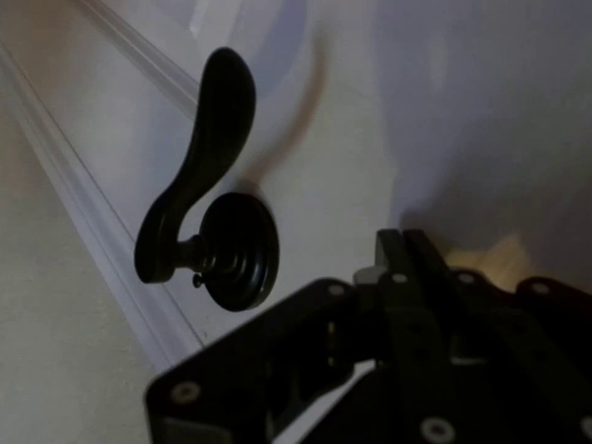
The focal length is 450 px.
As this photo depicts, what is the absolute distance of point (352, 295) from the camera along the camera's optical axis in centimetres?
12.1

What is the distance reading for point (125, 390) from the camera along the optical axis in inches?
16.34

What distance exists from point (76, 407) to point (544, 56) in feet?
1.797

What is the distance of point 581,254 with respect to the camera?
0.139 m

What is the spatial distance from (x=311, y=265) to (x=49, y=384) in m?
0.501

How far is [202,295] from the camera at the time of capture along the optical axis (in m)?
0.303

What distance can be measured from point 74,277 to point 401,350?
0.489 m

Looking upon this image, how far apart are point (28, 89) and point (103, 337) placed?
0.331m

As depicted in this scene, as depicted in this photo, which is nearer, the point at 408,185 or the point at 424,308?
the point at 424,308

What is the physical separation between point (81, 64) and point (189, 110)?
0.215 metres

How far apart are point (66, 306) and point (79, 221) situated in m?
0.130

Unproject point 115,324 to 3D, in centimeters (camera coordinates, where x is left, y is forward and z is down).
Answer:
(16.5, 42.7, 9.4)

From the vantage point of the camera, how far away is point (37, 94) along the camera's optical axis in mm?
559

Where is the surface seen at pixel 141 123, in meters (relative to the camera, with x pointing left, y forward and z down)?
(0.124, 0.375, -0.080)

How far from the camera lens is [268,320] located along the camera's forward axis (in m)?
0.106

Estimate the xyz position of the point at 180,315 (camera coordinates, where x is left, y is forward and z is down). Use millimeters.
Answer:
(80, 322, 65)

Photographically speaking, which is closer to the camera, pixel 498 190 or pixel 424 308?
pixel 424 308

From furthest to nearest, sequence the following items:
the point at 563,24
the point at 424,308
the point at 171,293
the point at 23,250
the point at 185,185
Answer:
the point at 23,250
the point at 171,293
the point at 185,185
the point at 563,24
the point at 424,308

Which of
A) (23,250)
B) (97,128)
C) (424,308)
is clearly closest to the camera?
(424,308)

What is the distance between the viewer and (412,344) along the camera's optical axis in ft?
0.296

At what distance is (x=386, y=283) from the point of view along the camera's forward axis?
0.405 feet

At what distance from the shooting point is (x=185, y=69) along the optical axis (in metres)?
0.323
